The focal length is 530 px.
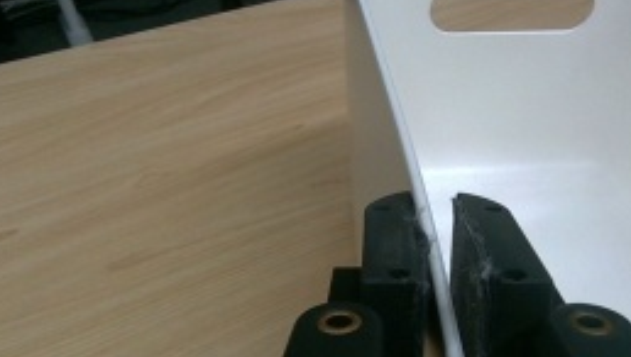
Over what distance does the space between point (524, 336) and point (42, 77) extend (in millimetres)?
438

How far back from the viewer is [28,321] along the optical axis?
259 mm

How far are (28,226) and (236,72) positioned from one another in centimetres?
18.5

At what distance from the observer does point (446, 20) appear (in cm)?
48.0

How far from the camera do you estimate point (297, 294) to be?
10.18 inches

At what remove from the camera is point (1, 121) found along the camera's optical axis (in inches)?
15.29

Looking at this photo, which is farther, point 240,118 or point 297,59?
point 297,59

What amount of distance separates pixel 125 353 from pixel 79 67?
0.896 ft

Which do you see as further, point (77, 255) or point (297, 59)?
point (297, 59)

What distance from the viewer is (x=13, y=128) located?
0.381m

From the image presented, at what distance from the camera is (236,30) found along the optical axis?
1.565 ft

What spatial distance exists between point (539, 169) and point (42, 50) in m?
1.747

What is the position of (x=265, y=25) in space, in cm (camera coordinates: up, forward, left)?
(13.2, 48.3, 4.1)

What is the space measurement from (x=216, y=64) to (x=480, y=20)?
23.6cm

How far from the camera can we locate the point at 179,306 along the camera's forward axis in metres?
0.259

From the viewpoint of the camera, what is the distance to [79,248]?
292mm

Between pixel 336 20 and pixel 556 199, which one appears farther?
pixel 336 20

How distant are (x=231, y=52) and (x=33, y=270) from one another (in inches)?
9.23

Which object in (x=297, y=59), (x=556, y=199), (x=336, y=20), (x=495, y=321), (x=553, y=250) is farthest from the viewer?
(x=336, y=20)

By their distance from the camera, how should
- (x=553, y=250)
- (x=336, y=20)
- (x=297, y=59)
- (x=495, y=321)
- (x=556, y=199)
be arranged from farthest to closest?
1. (x=336, y=20)
2. (x=297, y=59)
3. (x=556, y=199)
4. (x=553, y=250)
5. (x=495, y=321)

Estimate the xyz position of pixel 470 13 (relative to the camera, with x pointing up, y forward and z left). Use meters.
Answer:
(0.153, 0.490, -0.145)

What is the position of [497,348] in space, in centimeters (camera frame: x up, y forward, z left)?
(-2.5, 7.4, -2.7)

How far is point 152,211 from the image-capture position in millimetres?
311
